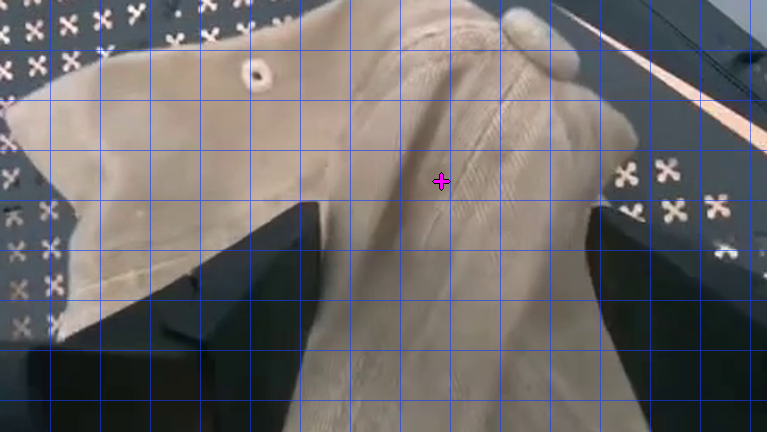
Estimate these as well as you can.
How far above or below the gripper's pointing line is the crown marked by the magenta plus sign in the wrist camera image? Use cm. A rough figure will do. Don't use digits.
one centimetre up
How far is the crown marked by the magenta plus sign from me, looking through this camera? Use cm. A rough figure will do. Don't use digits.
eleven centimetres
